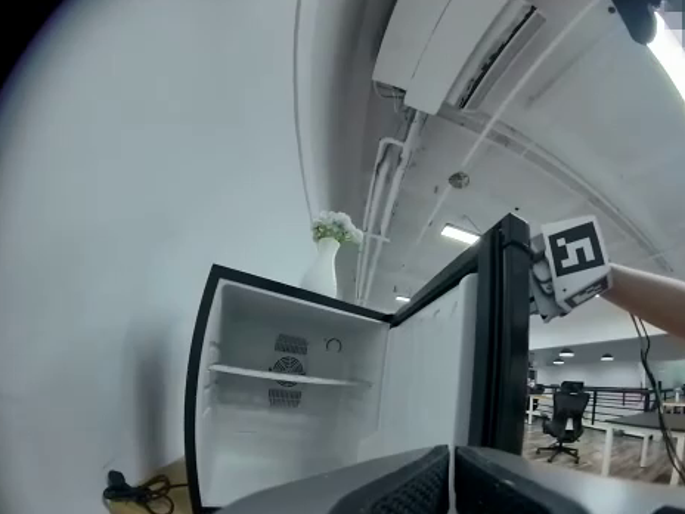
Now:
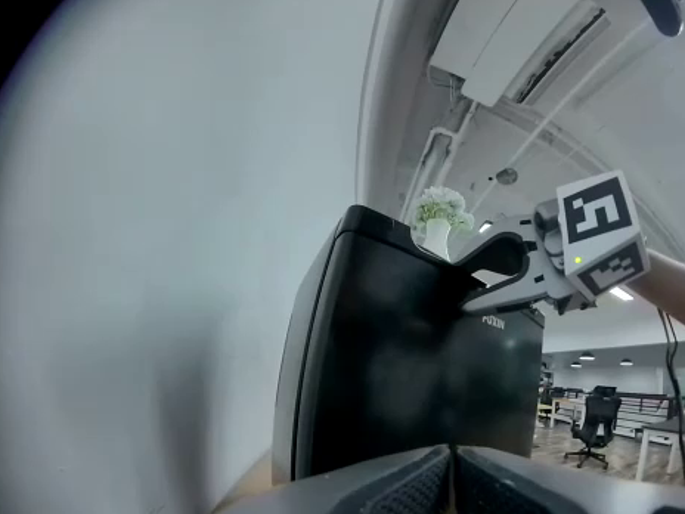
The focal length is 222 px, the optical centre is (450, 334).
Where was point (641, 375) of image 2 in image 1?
[623, 370]
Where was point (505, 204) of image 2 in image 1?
[467, 206]
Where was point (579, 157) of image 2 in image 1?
[533, 155]
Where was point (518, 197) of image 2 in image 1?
[480, 197]
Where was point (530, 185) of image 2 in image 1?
[491, 187]
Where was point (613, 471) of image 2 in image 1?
[584, 466]
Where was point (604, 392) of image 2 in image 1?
[571, 387]
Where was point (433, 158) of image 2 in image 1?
[386, 167]
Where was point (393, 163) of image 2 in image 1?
[356, 171]
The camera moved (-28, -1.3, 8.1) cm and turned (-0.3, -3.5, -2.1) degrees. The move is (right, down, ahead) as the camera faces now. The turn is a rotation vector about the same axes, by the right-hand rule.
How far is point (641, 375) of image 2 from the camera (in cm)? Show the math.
Match in image 1: (623, 370)
Lens distortion: too large to triangulate
Depth by eye ≈ 454.7 cm
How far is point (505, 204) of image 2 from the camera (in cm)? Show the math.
Match in image 1: (467, 206)
Lens distortion: too large to triangulate
Depth by eye ≈ 304.0 cm
